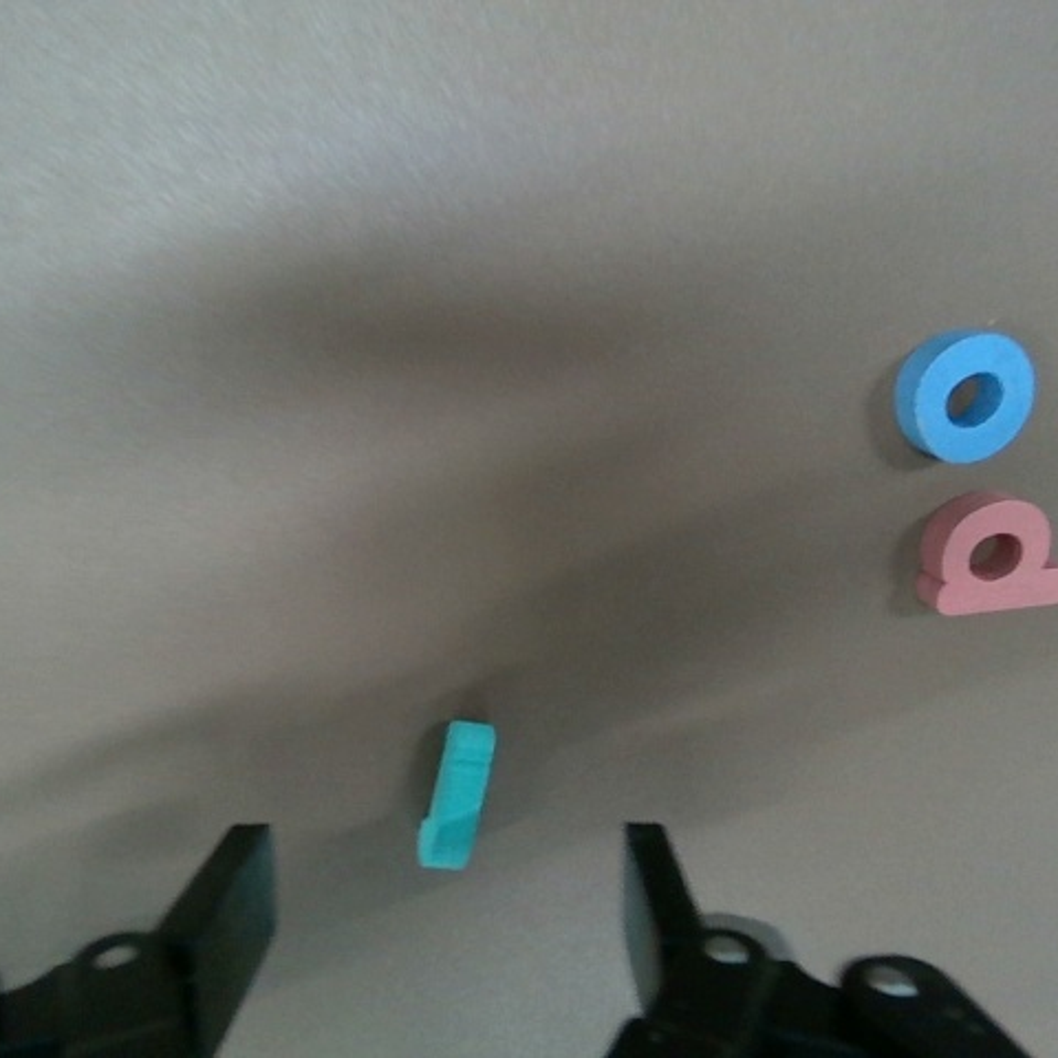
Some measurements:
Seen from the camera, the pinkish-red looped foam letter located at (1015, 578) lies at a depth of 0.178 m.
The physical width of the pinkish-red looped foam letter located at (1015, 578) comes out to 0.026 m.
